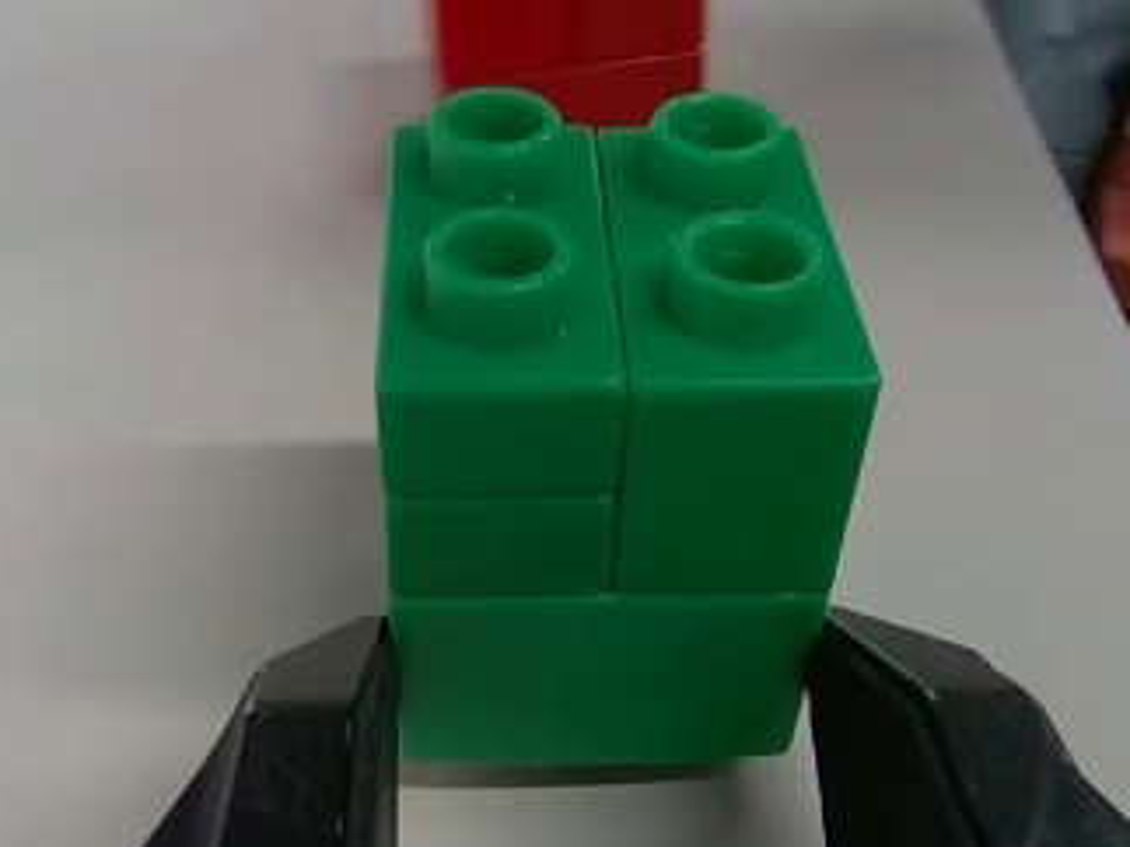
Can I get the width of the green cube at x=753, y=379?
A: 65 millimeters B: 133 millimeters C: 16 millimeters D: 32 millimeters
C

Looking at this photo, what's the depth of the green cube at x=753, y=379?
A: 87 millimeters B: 40 millimeters
A

